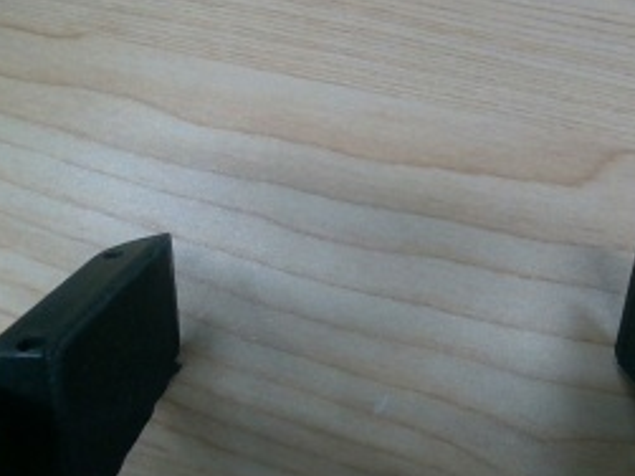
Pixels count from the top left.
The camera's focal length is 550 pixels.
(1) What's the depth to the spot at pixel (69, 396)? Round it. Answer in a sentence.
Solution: The image puts the spot at pixel (69, 396) at a depth of 6 centimeters.
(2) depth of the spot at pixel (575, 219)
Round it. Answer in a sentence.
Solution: The distance between the lens and the spot at pixel (575, 219) is 11 centimeters.
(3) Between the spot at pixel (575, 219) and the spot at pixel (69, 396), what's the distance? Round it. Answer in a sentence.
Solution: The actual distance between the spot at pixel (575, 219) and the spot at pixel (69, 396) is close to 10 centimeters.
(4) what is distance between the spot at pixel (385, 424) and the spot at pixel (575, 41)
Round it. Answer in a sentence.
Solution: The real-world distance between the spot at pixel (385, 424) and the spot at pixel (575, 41) is approximately 10 centimeters.
